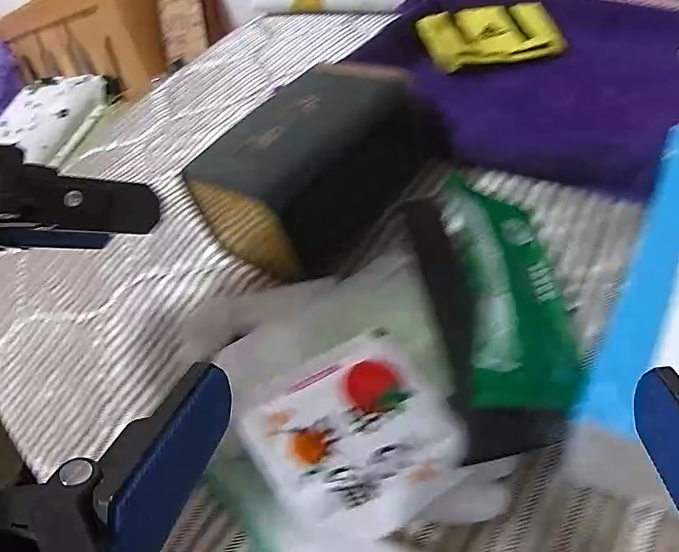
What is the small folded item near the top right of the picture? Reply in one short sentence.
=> It is a yellow packet or wrapper with dark markings.
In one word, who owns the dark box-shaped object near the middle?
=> Unknown
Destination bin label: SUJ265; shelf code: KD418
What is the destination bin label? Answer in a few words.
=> SUJ265
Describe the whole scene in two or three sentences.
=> Several packets and a dark box-like object with tan ends lie on a striped, quilted surface, with a purple cloth at the upper right. Parts of a black and blue gripper show at the left and right edges. The picture is blurry, so the printing on the packets is hard to read.
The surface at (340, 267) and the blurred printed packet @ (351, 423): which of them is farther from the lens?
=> the surface at (340, 267)
